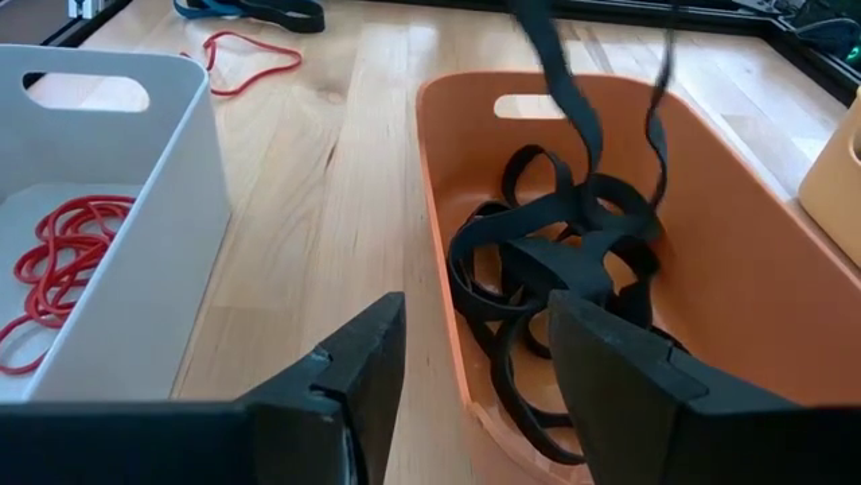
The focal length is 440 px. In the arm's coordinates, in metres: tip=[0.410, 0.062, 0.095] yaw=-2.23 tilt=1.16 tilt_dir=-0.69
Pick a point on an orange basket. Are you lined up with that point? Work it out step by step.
Orange basket: pixel (758, 290)
Spot straight below the gripper: (435, 456)
Error right in the image ≈ 0.134 m
Error up in the image ≈ 0.053 m
Image right, in the arm's axes = (cos(yaw), sin(yaw)) = (cos(-2.23), sin(-2.23)) = (-0.612, -0.790)
Image up, in the arm's axes = (-sin(yaw), cos(yaw)) = (0.790, -0.612)
Move = error right · image right + error up · image up = 0.134 · (-0.612, -0.790) + 0.053 · (0.790, -0.612) = (-0.040, -0.138) m
New position = tip + move = (0.410, 0.062) + (-0.040, -0.138) = (0.370, -0.076) m
Length of the move = √((-0.040)² + (-0.138)²) = 0.144 m
Lined up (within 0.02 m)? 0.144 ≥ 0.02, so no
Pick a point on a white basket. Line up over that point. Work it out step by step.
White basket: pixel (76, 152)
Spot straight below the gripper: (435, 456)
Error right in the image ≈ -0.202 m
Error up in the image ≈ 0.140 m
Image right, in the arm's axes = (cos(yaw), sin(yaw)) = (cos(-2.23), sin(-2.23)) = (-0.612, -0.790)
Image up, in the arm's axes = (-sin(yaw), cos(yaw)) = (0.790, -0.612)
Move = error right · image right + error up · image up = -0.202 · (-0.612, -0.790) + 0.140 · (0.790, -0.612) = (0.234, 0.074) m
New position = tip + move = (0.410, 0.062) + (0.234, 0.074) = (0.644, 0.136) m
Length of the move = √(0.234² + 0.074²) = 0.245 m
Lined up already (within 0.02 m)? 0.245 ≥ 0.02, so no
